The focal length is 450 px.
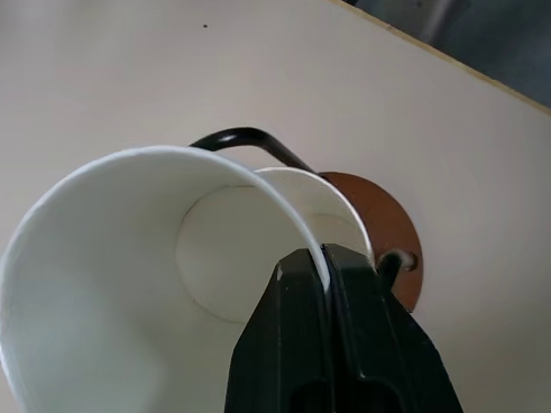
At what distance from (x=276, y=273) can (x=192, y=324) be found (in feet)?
0.26

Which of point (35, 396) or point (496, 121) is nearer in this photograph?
point (35, 396)

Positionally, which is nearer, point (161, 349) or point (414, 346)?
point (414, 346)

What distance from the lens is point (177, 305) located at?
0.15 meters

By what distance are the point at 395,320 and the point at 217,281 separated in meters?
0.10

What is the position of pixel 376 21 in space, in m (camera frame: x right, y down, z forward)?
(0.059, -0.108, 0.259)

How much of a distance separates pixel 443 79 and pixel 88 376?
0.743 ft

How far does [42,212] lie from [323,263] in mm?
54

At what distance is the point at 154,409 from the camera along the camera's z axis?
0.346 feet

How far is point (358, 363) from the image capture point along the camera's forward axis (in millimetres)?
62

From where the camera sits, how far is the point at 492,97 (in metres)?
0.24

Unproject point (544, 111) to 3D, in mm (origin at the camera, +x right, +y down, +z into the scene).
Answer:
(139, -49, 230)

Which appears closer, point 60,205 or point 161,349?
point 60,205

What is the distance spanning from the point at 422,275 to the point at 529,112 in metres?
0.10

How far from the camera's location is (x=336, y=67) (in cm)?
26.3

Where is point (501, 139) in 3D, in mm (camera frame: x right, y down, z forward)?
(118, -35, 233)

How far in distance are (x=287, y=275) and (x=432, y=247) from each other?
178mm

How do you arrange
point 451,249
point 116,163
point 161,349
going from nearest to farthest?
point 116,163 < point 161,349 < point 451,249

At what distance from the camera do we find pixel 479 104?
0.24 m

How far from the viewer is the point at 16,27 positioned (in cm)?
33.9

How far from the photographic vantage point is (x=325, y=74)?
26.5 cm

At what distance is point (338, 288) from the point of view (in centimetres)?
7.4

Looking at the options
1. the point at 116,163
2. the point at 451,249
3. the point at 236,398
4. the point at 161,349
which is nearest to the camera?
the point at 236,398
